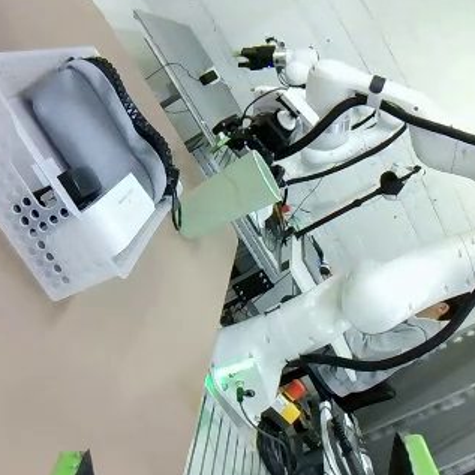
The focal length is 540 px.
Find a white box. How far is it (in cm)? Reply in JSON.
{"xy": [119, 210], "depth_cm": 48.3}
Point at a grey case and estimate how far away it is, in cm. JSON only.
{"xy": [83, 126], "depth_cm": 56.7}
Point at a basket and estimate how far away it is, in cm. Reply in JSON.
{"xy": [23, 210], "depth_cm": 42.0}
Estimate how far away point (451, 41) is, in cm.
295.9
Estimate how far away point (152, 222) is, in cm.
54.1
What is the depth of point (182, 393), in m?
0.60
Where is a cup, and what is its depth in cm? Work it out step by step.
Pixel: (231, 194)
Opposite edges: (172, 216), (272, 172)
Size in pixels = sqrt((272 - 172)^2 + (216 - 172)^2) = 109 px
True size: about 16.8 cm
Distance from the camera = focal length * true size / size in pixels = 540 * 16.8 / 109 = 83.2 cm
